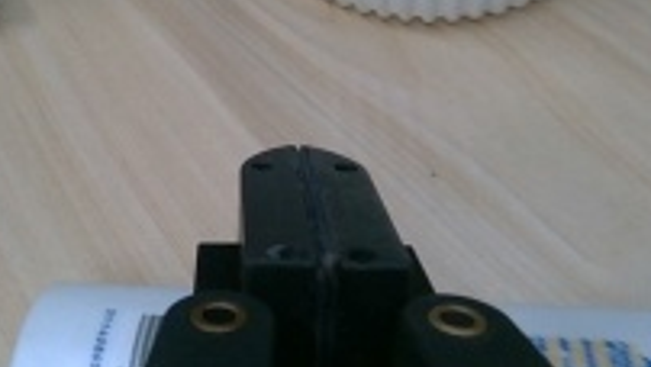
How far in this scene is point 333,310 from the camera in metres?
0.08

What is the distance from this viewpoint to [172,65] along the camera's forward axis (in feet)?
0.77

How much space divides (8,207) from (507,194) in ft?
0.48

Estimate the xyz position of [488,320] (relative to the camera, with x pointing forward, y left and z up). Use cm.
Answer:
(7.3, -1.6, -1.4)

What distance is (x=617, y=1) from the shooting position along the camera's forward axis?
0.24m

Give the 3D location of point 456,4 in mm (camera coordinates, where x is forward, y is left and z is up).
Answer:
(224, -40, 56)

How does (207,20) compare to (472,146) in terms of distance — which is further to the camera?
(207,20)

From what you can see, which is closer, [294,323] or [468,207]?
[294,323]

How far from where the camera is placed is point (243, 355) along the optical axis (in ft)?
0.21

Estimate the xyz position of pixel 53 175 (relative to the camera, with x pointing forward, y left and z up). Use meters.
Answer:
(0.213, 0.086, 0.002)

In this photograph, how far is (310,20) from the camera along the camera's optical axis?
24.2cm

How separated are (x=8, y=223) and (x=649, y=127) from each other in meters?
0.19

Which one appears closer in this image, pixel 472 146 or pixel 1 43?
pixel 472 146

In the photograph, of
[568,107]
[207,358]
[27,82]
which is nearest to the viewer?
[207,358]

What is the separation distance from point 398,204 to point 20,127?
0.13 meters

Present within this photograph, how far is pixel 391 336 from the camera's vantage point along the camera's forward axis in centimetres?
7.8

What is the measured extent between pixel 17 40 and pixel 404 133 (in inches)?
5.87

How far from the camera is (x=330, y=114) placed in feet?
0.72

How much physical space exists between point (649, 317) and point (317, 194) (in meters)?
0.09

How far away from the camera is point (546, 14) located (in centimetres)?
23.5

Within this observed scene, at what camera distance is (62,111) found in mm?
228

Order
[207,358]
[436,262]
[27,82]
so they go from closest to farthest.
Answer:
[207,358] < [436,262] < [27,82]

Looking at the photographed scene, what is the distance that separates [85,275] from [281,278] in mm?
133
